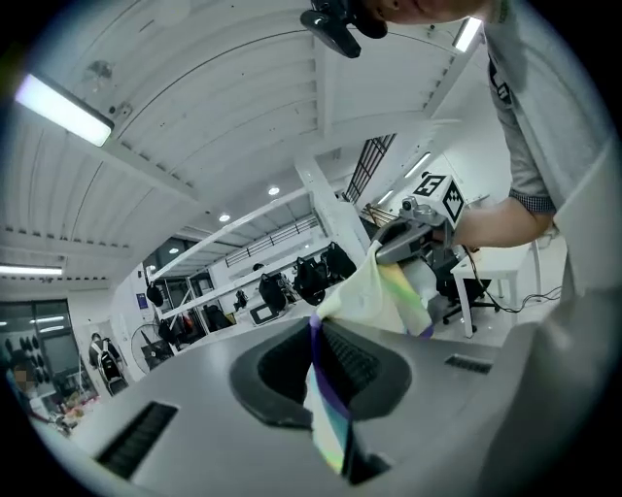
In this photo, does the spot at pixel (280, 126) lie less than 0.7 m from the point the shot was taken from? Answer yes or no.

no

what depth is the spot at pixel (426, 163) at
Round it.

The spot at pixel (426, 163) sits about 317 cm away.

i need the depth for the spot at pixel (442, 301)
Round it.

It's 145 cm away.

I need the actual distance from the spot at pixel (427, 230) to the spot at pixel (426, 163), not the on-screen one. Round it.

The distance is about 488 cm.

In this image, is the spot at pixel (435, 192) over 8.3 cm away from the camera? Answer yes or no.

yes

